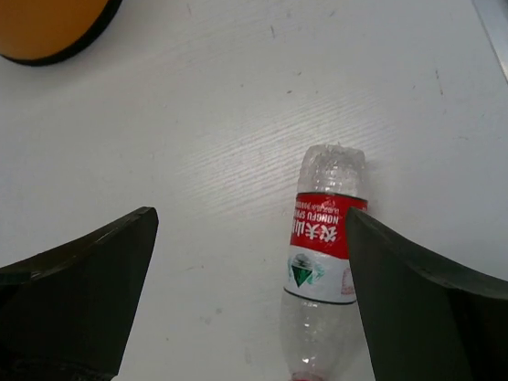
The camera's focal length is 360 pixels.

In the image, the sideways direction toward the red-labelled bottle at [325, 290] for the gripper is right.
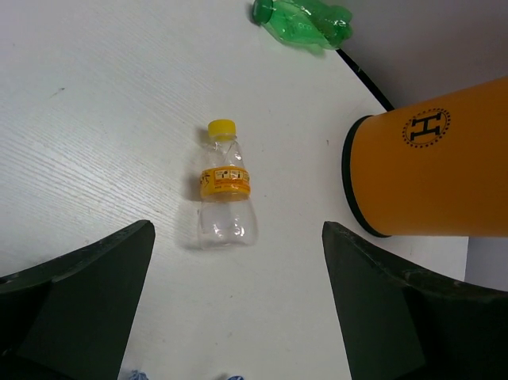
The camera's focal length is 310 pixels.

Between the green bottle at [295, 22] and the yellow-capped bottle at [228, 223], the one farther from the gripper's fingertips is the green bottle.
